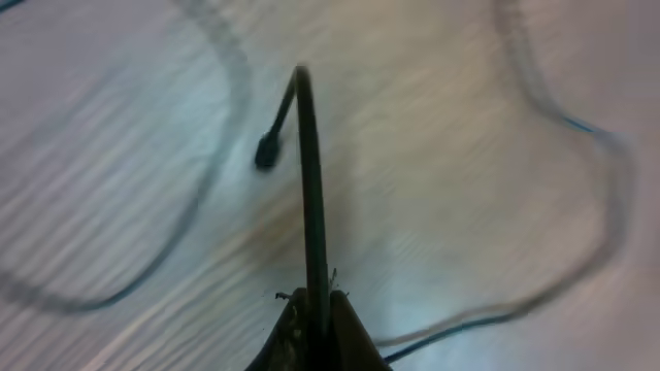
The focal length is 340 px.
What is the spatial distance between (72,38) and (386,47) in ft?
0.627

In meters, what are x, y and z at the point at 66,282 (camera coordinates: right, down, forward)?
(-0.153, 0.058, 0.195)

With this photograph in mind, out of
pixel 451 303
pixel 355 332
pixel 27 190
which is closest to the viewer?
pixel 355 332

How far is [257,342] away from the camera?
216mm

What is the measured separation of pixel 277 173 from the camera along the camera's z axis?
0.708 ft

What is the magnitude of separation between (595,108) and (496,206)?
0.376 ft

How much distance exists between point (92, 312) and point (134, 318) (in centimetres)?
2.4

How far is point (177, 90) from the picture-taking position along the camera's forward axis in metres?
0.203

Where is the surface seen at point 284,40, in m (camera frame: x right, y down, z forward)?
(-0.028, -0.092, 0.214)

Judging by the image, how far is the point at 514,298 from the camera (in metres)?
0.250

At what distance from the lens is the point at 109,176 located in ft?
0.649

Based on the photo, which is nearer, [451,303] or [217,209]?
[217,209]

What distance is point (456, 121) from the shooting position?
238 mm

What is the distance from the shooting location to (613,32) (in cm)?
26.0

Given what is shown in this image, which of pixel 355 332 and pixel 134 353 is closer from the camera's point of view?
pixel 355 332

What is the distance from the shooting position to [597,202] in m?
0.262

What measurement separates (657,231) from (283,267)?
12.01 inches
